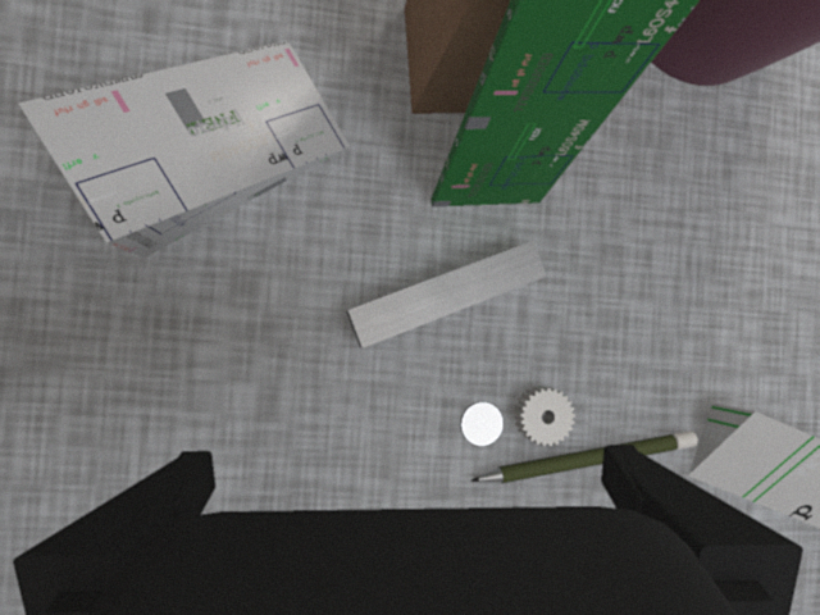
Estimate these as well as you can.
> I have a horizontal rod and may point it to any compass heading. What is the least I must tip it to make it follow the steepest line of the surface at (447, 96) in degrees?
roughly 90°
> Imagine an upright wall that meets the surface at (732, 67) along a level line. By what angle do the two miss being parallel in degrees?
roughly 4°
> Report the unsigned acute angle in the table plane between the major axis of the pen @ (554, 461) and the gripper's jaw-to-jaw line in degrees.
roughly 7°
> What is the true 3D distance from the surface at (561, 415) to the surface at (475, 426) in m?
roughly 0.043 meters
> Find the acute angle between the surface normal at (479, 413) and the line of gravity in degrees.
roughly 0°
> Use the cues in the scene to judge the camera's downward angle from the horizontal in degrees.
roughly 79°
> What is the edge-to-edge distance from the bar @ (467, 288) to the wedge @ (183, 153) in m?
roughly 0.068 meters
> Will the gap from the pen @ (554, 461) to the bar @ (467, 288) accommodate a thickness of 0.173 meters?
nope
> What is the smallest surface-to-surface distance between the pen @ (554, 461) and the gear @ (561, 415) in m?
roughly 0.008 meters
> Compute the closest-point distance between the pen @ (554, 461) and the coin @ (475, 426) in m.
roughly 0.012 meters
